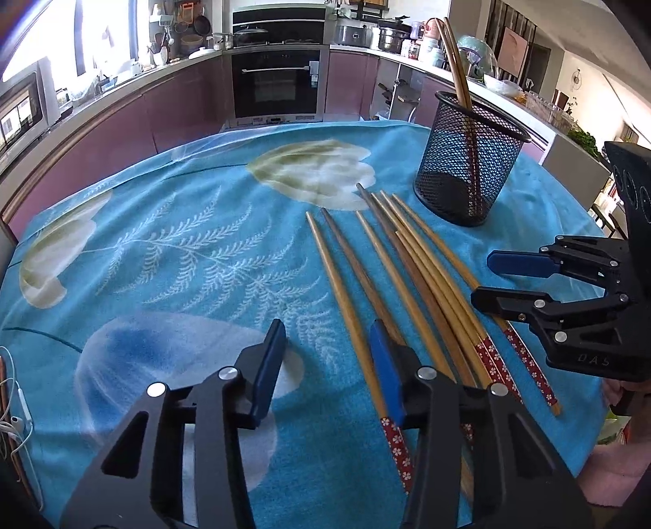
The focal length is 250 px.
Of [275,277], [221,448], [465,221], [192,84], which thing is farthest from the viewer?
[192,84]

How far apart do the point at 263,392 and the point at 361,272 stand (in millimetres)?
100

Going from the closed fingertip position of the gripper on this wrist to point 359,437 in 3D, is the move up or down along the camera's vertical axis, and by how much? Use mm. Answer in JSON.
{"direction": "down", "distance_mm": 48}

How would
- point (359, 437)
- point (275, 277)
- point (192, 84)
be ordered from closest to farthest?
point (359, 437), point (275, 277), point (192, 84)

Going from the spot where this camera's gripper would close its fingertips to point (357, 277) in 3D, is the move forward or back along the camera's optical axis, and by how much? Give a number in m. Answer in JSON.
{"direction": "forward", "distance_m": 0.026}

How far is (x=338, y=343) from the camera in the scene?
0.129 m

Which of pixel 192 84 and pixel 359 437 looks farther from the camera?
pixel 192 84

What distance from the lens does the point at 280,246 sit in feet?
0.546

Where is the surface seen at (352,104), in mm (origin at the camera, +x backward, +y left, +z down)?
(-2038, -235, -1507)

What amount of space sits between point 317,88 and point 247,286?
91.73 inches

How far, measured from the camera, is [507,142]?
5.23 inches

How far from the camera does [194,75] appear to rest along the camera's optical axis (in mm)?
1051

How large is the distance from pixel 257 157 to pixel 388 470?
275 mm

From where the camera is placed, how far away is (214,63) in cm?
137.8

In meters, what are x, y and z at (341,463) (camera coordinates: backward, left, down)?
(-0.088, -0.007, 0.092)

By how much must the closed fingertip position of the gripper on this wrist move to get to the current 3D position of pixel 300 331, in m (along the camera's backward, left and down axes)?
(-0.001, 0.014, 0.002)

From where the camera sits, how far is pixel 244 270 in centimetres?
15.1

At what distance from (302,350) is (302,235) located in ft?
0.268

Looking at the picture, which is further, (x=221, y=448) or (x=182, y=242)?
(x=182, y=242)

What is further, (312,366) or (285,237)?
(285,237)

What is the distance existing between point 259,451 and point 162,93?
1.272 meters

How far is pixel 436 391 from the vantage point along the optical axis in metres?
0.065

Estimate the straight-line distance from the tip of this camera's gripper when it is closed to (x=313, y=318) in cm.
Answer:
1.1

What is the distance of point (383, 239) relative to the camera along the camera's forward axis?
0.178m

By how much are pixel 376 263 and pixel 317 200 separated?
0.242 feet

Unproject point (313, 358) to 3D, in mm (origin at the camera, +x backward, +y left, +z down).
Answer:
(-122, 7, 49)

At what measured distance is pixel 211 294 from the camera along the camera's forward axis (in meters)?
0.138
